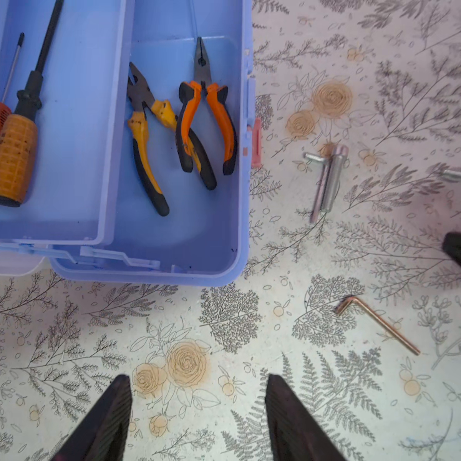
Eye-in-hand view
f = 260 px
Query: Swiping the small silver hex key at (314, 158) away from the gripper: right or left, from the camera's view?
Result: right
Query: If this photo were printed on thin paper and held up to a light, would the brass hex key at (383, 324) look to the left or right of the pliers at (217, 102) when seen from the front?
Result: right
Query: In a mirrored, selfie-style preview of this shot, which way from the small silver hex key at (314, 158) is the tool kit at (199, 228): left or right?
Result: right
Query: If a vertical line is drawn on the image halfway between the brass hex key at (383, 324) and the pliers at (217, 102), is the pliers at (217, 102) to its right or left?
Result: left
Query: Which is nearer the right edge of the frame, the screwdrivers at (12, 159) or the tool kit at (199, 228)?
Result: the tool kit
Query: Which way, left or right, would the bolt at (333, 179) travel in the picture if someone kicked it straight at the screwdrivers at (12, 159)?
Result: left
